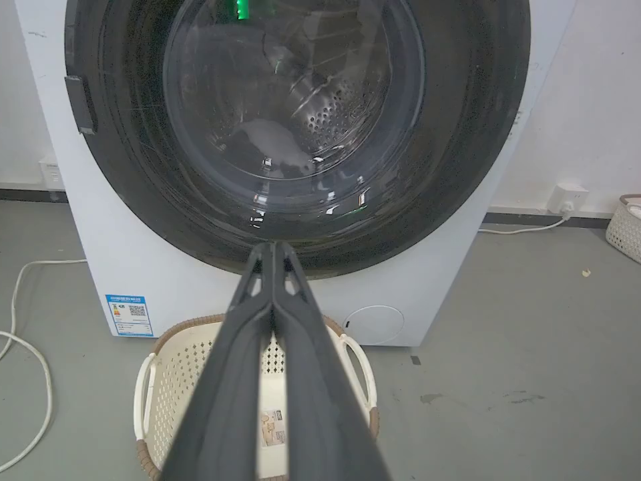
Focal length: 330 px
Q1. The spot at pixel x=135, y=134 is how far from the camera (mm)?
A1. approx. 362 mm

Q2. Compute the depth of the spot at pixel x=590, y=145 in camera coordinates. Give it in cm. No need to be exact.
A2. approx. 110 cm

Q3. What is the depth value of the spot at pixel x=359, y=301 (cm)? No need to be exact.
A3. approx. 60 cm

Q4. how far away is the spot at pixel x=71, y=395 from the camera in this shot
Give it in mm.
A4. approx. 516 mm

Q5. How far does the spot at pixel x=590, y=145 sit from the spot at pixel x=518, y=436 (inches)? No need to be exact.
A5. approx. 38 in

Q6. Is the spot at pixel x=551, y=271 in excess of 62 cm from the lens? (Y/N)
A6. Y

